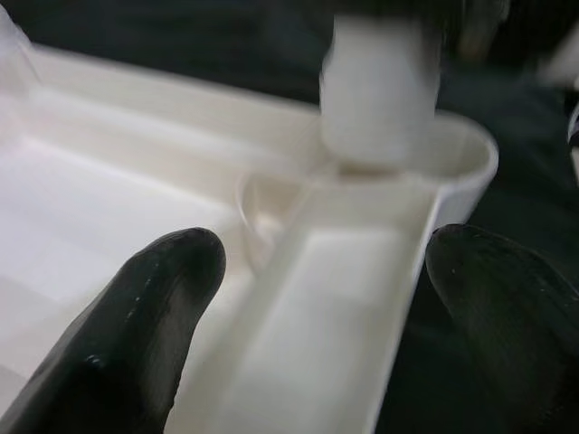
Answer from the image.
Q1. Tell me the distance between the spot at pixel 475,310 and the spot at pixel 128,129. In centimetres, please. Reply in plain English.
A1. Measured point to point, the spot at pixel 475,310 and the spot at pixel 128,129 are 21.6 cm apart.

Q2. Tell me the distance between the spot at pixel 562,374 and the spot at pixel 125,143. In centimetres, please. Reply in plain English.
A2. Measured point to point, the spot at pixel 562,374 and the spot at pixel 125,143 are 23.0 cm apart.

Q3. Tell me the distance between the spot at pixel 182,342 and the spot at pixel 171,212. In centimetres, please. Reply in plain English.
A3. Measured point to point, the spot at pixel 182,342 and the spot at pixel 171,212 are 13.3 cm apart.

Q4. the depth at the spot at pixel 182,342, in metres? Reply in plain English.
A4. The range from the camera to the spot at pixel 182,342 is 0.073 m.

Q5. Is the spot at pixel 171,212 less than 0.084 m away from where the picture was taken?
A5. No

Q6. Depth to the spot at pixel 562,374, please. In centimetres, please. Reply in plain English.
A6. Looking through the camera, the spot at pixel 562,374 is about 5.7 cm away.

